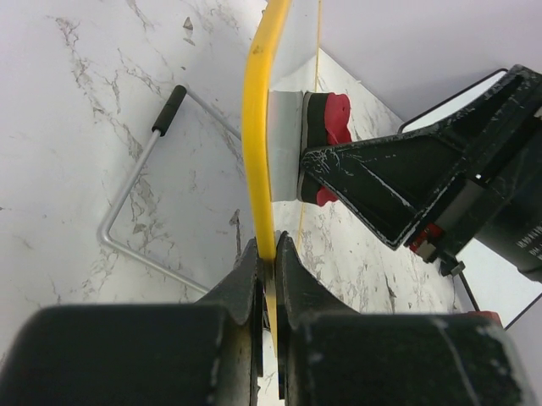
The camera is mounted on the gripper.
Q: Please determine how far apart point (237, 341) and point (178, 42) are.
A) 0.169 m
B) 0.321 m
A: B
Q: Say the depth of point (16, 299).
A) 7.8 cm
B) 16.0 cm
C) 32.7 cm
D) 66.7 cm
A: B
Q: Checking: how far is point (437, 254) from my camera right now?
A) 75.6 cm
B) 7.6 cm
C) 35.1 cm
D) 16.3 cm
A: D
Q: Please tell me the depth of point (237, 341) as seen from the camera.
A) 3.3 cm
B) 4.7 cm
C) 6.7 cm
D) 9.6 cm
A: B
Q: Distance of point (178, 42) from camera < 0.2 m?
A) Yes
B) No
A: B
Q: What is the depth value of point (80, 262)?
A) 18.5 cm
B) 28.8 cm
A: A
